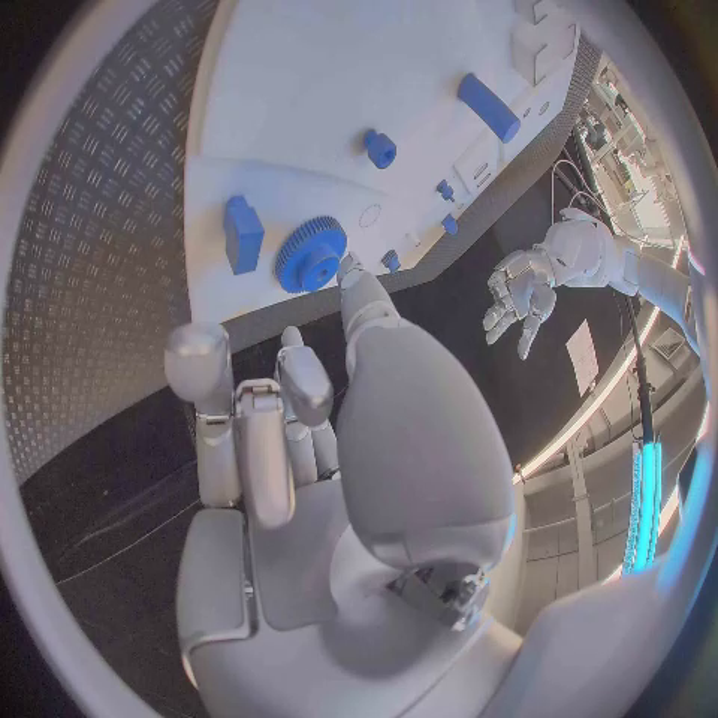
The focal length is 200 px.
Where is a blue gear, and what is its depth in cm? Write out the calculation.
Pixel: (313, 253)
Edge pixels: (281, 286), (340, 228)
Span in pixels = sqrt((340 - 281)^2 + (286 - 228)^2) = 83 px
True span: about 5.4 cm
Depth = focal length * true span / span in pixels = 200 * 5.4 / 83 = 13.0 cm
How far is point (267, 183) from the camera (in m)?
0.08
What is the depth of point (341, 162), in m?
0.09
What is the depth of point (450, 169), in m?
0.16
